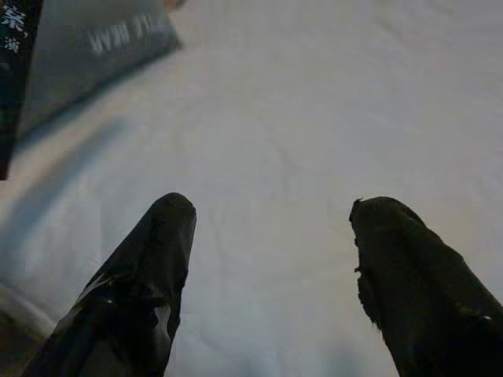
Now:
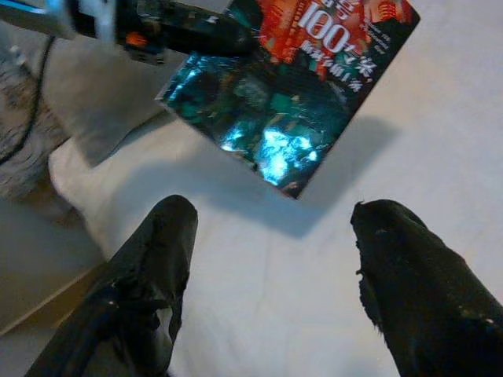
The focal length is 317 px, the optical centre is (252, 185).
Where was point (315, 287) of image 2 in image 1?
[280, 258]
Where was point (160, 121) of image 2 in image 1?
[41, 134]
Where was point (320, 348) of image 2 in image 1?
[305, 316]
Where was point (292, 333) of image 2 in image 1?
[273, 312]
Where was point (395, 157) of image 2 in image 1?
[310, 121]
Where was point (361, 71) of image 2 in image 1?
moved
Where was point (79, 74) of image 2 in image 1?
out of view
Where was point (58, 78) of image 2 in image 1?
out of view
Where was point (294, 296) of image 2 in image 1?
[262, 275]
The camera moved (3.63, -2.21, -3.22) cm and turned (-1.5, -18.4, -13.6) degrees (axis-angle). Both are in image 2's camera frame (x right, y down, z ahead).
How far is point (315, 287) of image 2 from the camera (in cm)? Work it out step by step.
Match in image 1: (280, 258)
Lens distortion: small
Without the rotation = (280, 258) rotated by (1.5, 18.4, 13.6) degrees = (369, 272)
Disparity in x = 369 - 315 = 54 px
Pixels from centre = 369 - 252 = 117 px
Depth = (focal length · move right - pixels from centre · move ahead) / disparity = (317 · 3.63 - 117 · (-3.22)) / 54 = (1150.71 - (-376.74)) / 54 = 1527.45 / 54 = 28.3 cm
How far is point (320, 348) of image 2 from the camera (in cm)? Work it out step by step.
Match in image 1: (305, 316)
Lens distortion: small
Without the rotation = (305, 316) rotated by (1.5, 18.4, 13.6) degrees = (381, 341)
Disparity in x = 381 - 320 = 61 px
Pixels from centre = 381 - 252 = 129 px
Depth = (focal length · move right - pixels from centre · move ahead) / disparity = (317 · 3.63 - 129 · (-3.22)) / 61 = (1150.71 - (-415.38)) / 61 = 1566.09 / 61 = 25.7 cm
